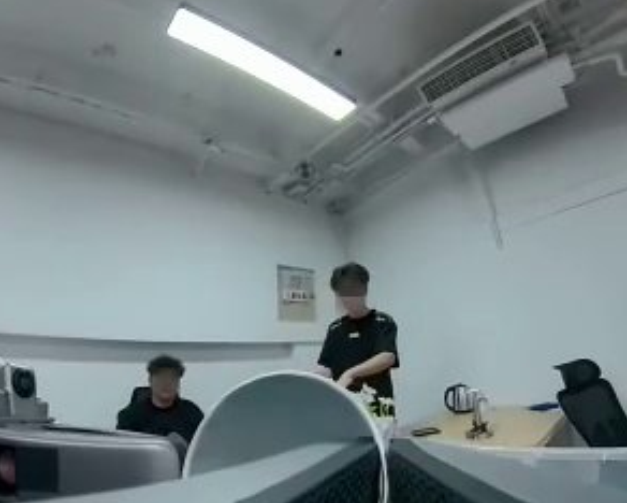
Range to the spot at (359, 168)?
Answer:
approx. 3.269 m
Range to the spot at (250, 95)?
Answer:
approx. 2.527 m
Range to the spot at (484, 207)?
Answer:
approx. 2.406 m
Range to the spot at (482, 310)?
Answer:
approx. 2.272 m
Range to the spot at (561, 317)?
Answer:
approx. 1.781 m
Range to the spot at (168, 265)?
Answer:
approx. 2.490 m
